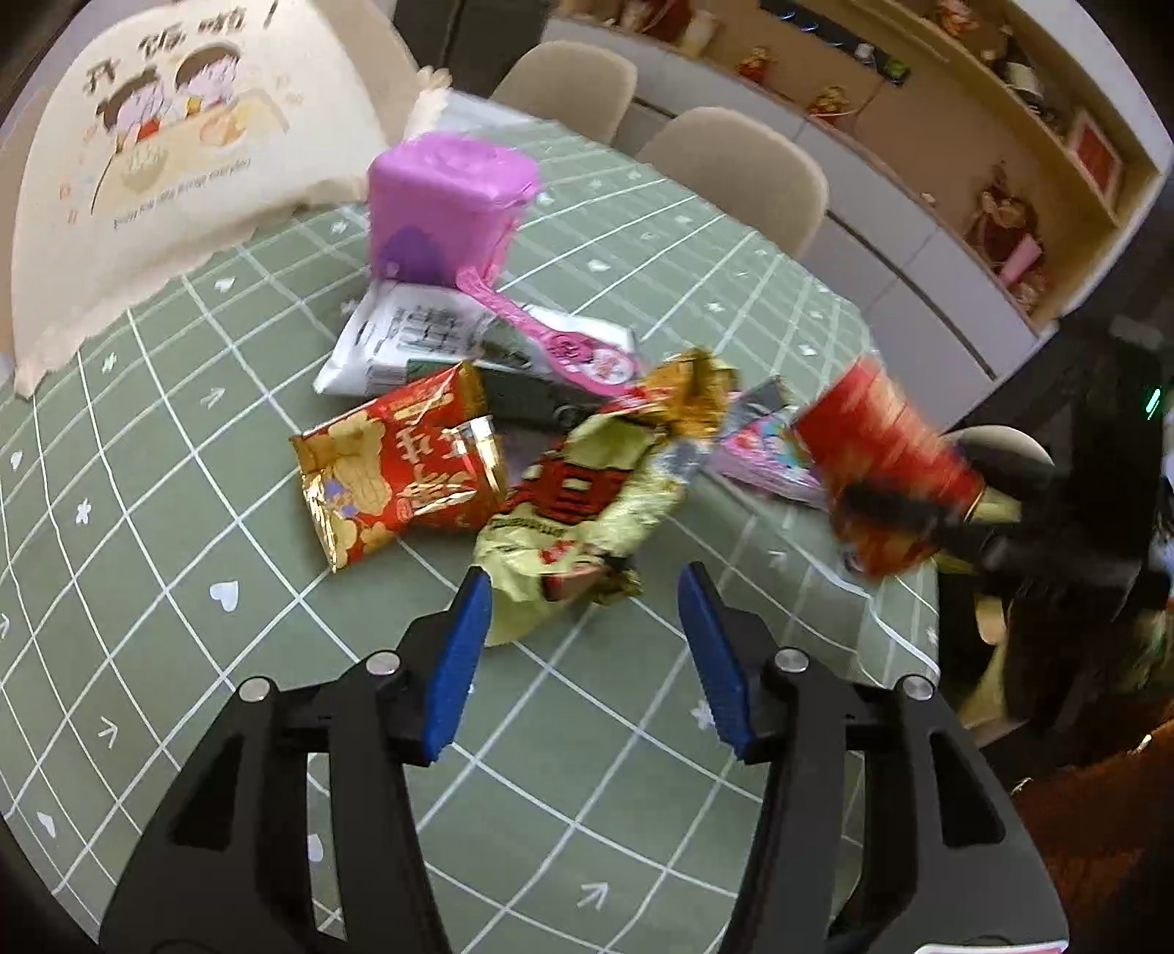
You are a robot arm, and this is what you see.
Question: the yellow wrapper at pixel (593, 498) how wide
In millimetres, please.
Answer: 48 millimetres

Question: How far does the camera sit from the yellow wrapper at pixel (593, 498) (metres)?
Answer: 0.166 metres

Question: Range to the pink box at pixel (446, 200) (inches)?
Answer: 7.0 inches

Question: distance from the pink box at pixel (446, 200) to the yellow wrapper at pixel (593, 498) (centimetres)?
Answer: 15.4 centimetres

